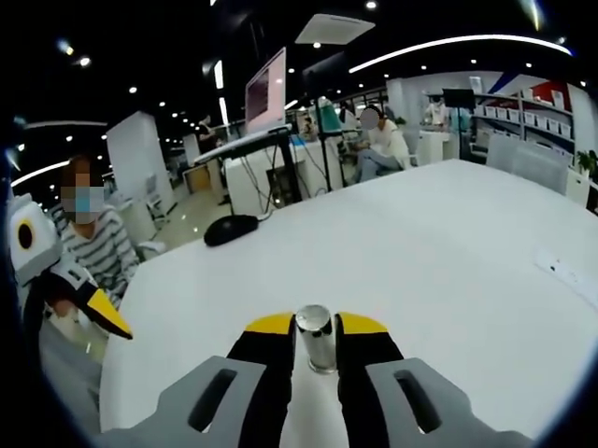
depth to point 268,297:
20.7 centimeters
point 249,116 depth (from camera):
63.8 centimeters
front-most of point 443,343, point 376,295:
Point 443,343
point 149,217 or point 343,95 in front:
Point 149,217
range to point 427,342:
12.1 centimeters
